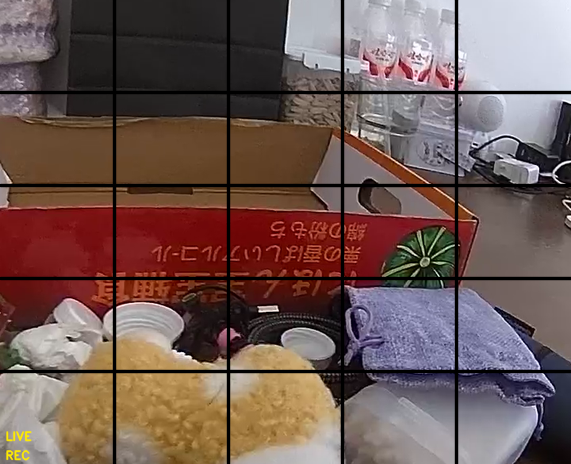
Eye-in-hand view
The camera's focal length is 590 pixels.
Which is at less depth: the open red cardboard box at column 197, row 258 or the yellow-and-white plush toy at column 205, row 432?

yellow-and-white plush toy

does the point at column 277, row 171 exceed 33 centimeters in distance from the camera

yes

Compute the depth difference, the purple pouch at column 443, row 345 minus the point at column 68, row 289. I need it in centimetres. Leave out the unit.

-4.0

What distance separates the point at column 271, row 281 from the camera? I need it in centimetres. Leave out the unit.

33.7

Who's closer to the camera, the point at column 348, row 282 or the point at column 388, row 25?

point at column 348, row 282

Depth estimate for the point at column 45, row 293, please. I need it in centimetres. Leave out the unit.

29.1

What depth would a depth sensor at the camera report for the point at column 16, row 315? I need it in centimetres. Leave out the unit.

29.0

